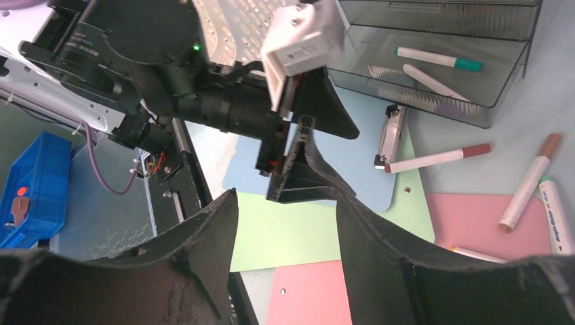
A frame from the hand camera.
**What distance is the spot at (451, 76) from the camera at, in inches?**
About 15.7 inches.

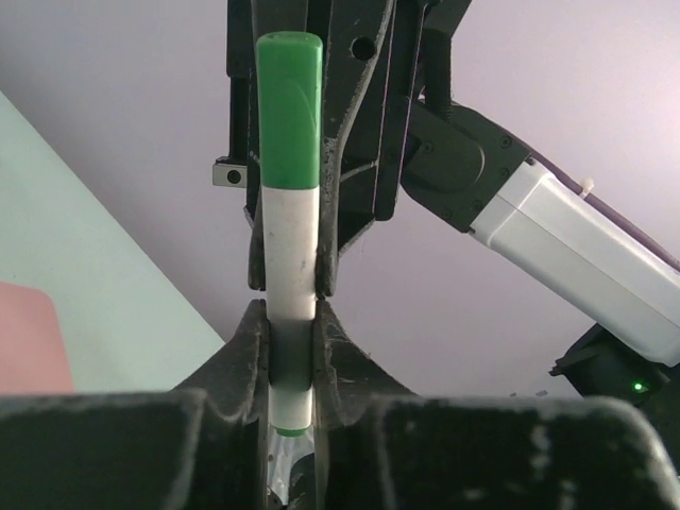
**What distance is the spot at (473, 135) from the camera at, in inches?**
About 10.0 inches.

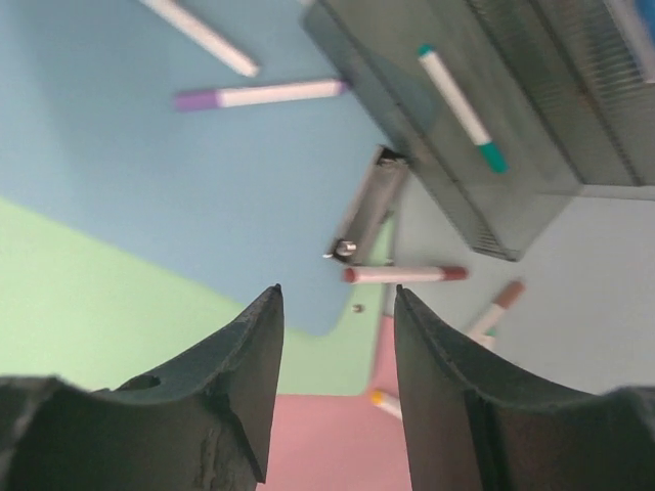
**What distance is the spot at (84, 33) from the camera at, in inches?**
About 11.4 inches.

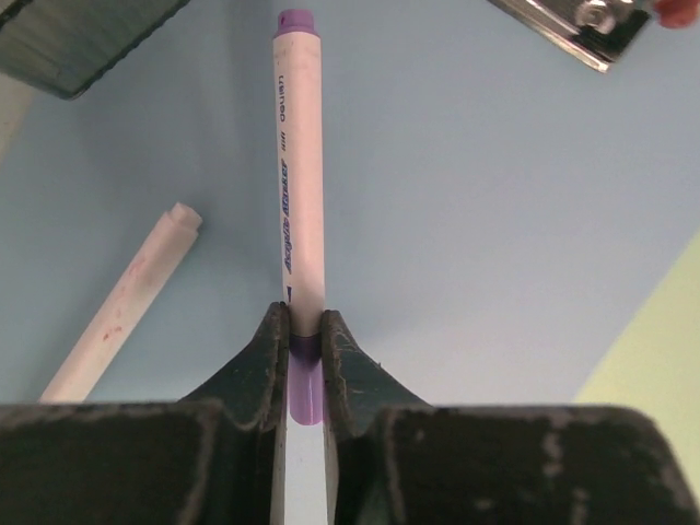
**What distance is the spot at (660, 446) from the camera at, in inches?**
About 1.4 inches.

